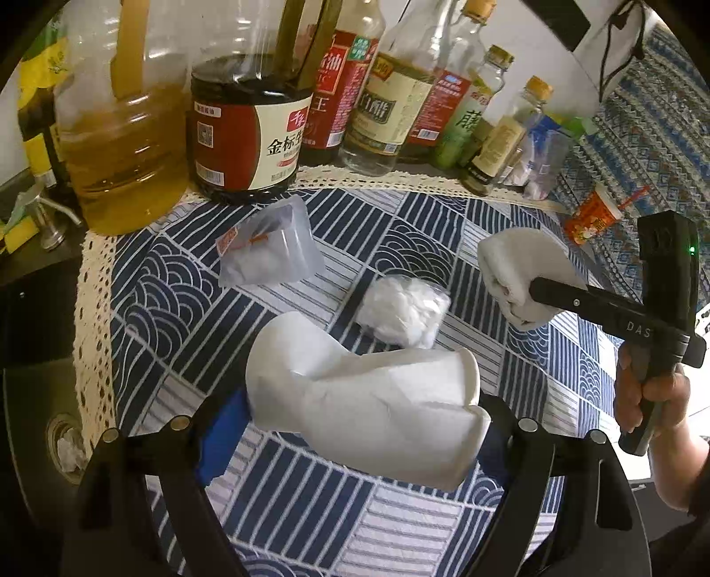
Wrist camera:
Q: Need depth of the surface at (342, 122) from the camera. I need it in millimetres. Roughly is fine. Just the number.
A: 235
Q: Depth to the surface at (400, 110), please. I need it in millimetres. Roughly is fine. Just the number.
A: 213
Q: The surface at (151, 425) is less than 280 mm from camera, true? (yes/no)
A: yes
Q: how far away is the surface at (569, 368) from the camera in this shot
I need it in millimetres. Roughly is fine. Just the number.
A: 254
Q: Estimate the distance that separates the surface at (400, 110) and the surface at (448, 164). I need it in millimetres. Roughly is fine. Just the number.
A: 161
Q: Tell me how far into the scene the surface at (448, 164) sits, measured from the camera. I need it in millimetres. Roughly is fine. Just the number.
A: 346
